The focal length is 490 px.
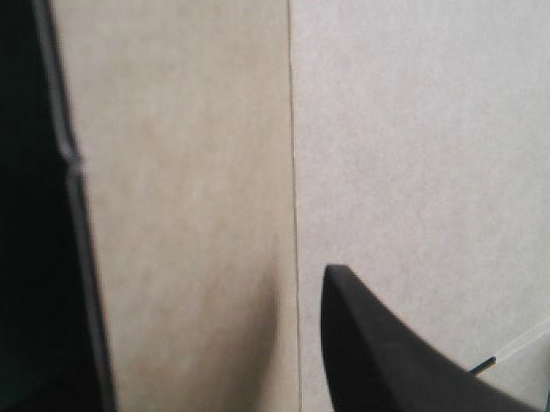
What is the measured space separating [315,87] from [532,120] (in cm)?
13.1

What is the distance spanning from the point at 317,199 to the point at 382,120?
3.7 cm

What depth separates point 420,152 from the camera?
187 mm

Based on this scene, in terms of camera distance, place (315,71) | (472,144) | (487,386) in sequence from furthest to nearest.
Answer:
(472,144) > (315,71) > (487,386)

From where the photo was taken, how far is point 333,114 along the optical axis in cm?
15.5

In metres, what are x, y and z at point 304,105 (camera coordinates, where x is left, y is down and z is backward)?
(-0.009, -0.030, -0.147)

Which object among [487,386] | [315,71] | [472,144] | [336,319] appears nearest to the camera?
[487,386]

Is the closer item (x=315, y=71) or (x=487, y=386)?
(x=487, y=386)

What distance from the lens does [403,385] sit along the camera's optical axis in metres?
0.073

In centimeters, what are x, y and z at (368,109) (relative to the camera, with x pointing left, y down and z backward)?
(-3.1, -3.2, -16.4)

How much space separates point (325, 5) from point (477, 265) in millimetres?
148

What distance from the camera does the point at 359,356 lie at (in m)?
0.088

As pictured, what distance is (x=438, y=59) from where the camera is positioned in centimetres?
17.8

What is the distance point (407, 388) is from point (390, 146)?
0.116 metres

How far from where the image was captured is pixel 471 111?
199 millimetres

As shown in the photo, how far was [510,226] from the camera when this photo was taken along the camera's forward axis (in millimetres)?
242

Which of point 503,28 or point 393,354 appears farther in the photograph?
point 503,28

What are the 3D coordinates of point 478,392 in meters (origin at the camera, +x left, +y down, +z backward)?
(-0.028, 0.025, -0.071)

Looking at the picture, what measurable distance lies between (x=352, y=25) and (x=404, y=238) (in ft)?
0.282

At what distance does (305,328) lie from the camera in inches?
6.87

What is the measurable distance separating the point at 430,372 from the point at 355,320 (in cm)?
1.8

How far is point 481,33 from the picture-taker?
18.9 cm

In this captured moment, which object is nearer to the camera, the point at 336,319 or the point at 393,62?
the point at 336,319
